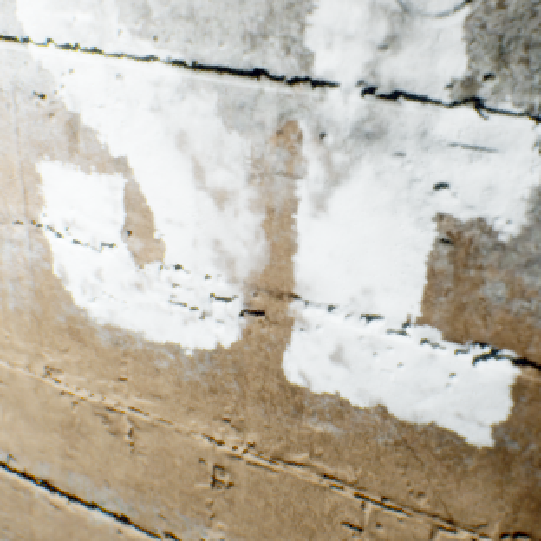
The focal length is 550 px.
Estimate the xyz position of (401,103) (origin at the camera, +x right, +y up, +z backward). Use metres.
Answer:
(0.17, 0.22, -0.69)

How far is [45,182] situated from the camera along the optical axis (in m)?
1.05

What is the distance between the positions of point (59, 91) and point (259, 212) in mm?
402

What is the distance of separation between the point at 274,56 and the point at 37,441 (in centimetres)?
104

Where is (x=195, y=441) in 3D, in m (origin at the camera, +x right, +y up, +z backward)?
(-0.13, -0.32, -1.13)

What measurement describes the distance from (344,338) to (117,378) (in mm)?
509

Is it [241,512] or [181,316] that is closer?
[181,316]

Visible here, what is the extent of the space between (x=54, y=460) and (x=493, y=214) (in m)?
1.13

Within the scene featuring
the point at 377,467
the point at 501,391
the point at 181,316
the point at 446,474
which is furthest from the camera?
the point at 181,316

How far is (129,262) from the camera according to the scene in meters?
1.03

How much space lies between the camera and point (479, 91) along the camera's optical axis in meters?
0.64

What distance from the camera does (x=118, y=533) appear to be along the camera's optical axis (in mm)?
1360

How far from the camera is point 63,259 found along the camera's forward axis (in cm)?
111

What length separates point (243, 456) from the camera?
3.56ft

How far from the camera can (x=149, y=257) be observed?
100 cm

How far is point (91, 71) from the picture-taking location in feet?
2.99

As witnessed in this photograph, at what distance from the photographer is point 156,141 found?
903 millimetres

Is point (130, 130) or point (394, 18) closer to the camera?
point (394, 18)

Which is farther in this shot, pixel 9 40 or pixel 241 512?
pixel 241 512

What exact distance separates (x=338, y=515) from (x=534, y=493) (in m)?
0.35

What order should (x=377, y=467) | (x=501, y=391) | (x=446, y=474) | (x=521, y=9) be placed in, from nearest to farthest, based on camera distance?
(x=521, y=9)
(x=501, y=391)
(x=446, y=474)
(x=377, y=467)

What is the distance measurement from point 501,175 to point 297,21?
1.12 feet

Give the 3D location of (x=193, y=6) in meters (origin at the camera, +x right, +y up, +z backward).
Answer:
(-0.11, 0.38, -0.78)
